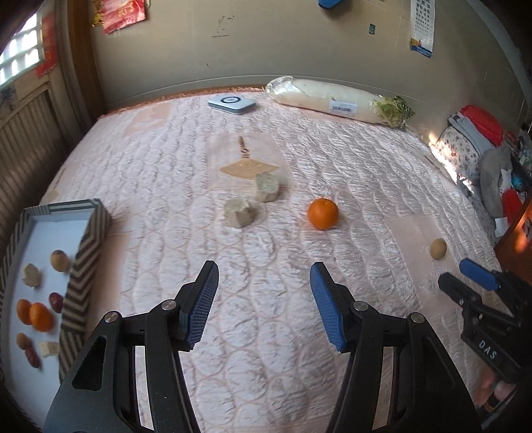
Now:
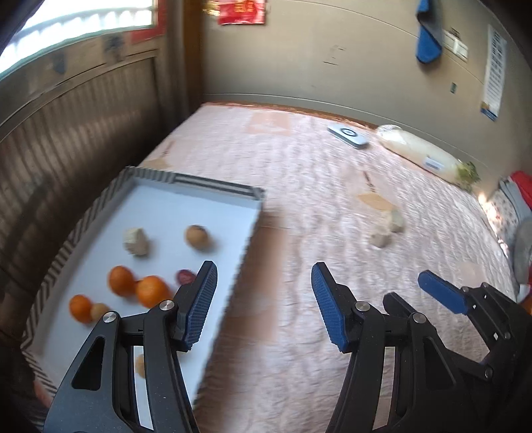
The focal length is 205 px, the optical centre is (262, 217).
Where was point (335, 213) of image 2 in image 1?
[185, 198]
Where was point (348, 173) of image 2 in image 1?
[218, 144]
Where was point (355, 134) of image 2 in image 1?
[238, 99]
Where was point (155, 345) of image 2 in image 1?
on the gripper
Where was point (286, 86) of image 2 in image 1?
[180, 72]
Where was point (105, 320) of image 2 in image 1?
on the gripper
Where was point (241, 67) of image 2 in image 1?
[134, 68]
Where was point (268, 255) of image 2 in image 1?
[110, 265]
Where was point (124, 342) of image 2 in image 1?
on the gripper
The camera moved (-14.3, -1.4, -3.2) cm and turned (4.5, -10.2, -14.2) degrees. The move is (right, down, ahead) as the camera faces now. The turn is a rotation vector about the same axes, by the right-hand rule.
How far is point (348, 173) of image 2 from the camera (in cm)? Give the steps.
Match in image 1: (218, 144)
Lens distortion: too large to triangulate
Depth ≈ 34.0 cm
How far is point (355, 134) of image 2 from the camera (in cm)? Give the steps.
Match in image 1: (238, 99)
Lens distortion: too large to triangulate
Depth ≈ 42.2 cm
